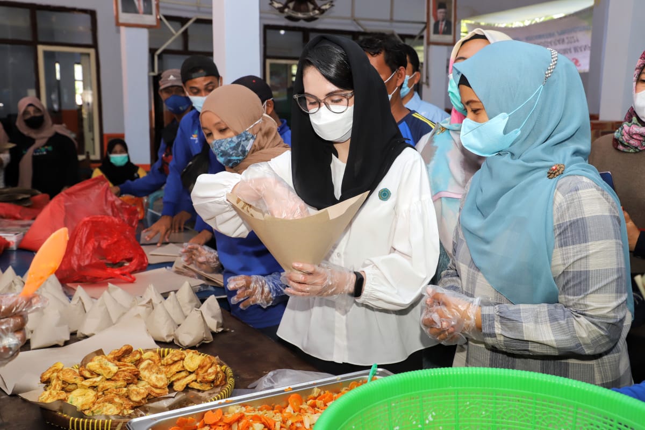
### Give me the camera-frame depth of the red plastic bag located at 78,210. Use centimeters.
The red plastic bag located at 78,210 sits about 341.7 cm away.

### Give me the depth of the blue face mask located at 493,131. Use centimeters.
The blue face mask located at 493,131 sits about 175.9 cm away.

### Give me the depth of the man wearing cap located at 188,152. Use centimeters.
The man wearing cap located at 188,152 sits about 334.3 cm away.

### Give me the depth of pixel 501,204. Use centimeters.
Pixel 501,204 sits about 176.5 cm away.

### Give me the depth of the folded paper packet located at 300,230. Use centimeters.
The folded paper packet located at 300,230 sits about 175.4 cm away.

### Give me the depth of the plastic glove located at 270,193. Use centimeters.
The plastic glove located at 270,193 sits about 197.2 cm away.

